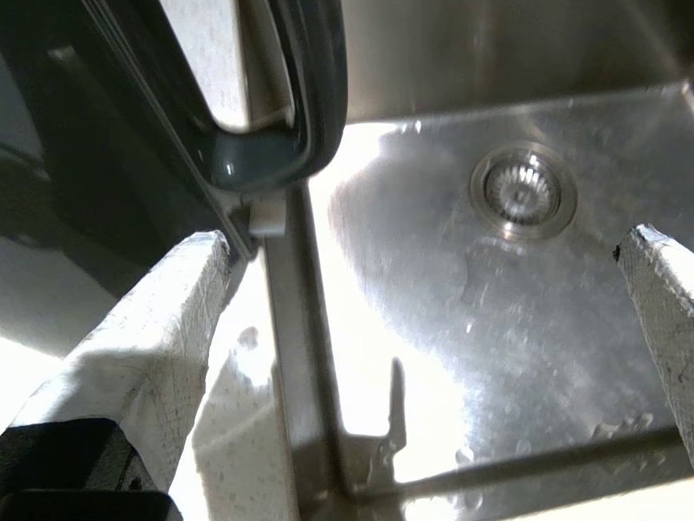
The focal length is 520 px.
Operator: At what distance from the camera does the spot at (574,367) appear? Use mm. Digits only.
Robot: 477
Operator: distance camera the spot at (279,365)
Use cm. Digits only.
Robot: 27.1
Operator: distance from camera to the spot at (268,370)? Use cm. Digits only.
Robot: 26.7
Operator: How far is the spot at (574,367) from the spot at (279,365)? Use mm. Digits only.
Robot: 327
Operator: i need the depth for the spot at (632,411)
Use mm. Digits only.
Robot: 461
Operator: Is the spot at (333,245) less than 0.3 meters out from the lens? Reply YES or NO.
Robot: NO.
